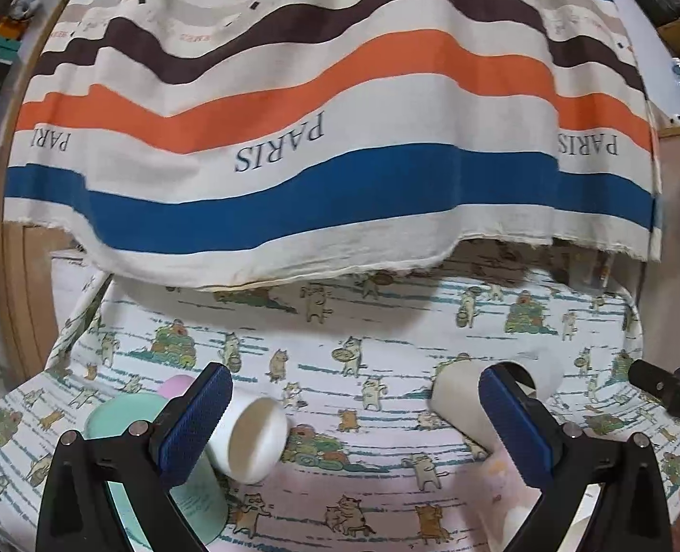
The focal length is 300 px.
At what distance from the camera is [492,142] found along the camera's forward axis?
0.964 ft

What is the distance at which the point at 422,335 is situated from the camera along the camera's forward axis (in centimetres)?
36.6

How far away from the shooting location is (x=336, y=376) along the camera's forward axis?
35.8cm

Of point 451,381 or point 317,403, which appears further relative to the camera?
point 317,403

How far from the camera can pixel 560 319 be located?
1.177 feet

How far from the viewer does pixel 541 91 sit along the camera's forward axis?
0.25 m

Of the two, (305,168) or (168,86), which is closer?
(305,168)

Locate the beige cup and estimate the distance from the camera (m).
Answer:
(455, 401), 0.277 m

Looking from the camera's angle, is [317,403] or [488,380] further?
[317,403]

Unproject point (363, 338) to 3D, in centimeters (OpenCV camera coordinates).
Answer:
(3.0, 7.9, 36.7)

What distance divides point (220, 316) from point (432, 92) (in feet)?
1.18

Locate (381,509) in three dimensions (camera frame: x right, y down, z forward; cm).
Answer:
(3.0, 18.4, 17.6)

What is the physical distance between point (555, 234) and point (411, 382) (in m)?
0.33

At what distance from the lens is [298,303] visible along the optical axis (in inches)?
14.31

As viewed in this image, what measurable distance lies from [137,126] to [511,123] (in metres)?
0.47

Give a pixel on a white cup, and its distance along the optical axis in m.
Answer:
(542, 368), 0.280 m

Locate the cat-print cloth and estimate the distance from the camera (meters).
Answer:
(393, 344), 0.367 meters

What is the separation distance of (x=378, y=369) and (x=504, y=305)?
194mm

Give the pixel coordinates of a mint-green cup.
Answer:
[128, 417]

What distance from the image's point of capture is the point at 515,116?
270 mm

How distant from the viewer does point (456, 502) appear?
6.97 inches
